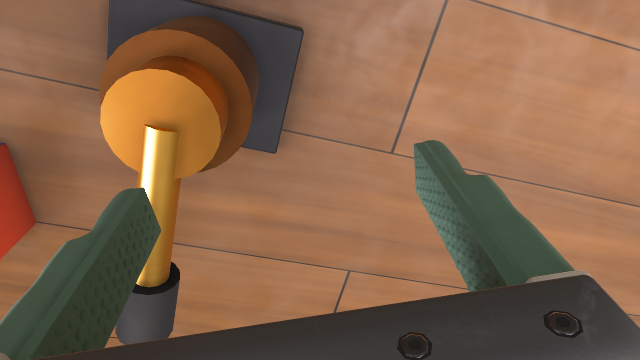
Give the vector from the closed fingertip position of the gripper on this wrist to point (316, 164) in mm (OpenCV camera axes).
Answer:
(11, -15, 174)

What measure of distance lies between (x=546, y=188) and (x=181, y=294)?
33.7 centimetres

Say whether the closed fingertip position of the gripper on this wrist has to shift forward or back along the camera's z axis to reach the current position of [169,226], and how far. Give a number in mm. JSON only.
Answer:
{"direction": "forward", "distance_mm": 56}

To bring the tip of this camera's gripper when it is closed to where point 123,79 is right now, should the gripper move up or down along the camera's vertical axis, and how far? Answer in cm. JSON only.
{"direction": "up", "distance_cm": 4.5}

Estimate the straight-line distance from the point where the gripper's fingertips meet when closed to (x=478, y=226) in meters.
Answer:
0.074

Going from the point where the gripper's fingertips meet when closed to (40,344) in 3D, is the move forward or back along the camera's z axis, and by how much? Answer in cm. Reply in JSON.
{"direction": "back", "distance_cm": 6.5}

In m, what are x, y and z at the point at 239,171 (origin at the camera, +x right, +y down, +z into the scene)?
(-0.063, -0.007, 0.323)

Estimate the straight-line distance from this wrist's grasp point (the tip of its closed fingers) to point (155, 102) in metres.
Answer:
0.074

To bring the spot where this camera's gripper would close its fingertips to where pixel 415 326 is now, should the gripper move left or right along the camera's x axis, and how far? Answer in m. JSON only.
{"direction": "right", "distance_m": 0.028}

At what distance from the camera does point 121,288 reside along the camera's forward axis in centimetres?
12.2

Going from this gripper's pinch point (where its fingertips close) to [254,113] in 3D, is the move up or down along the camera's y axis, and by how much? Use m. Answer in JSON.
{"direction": "up", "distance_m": 0.050}

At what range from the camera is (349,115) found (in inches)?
12.20

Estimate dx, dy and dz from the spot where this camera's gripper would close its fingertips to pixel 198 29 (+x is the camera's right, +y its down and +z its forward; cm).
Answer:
(-4.9, -8.1, 5.9)

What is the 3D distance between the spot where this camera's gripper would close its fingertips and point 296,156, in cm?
17.1

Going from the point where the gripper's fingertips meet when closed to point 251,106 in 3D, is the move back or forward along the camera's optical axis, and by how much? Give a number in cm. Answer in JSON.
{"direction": "forward", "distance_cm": 6.2}

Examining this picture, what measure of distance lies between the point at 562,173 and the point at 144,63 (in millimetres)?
332

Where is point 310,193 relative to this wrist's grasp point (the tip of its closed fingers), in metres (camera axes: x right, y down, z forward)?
(0.006, 0.008, 0.185)

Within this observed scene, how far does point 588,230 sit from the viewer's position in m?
0.378

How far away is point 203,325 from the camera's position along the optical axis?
15.48 inches

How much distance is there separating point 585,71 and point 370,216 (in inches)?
7.80
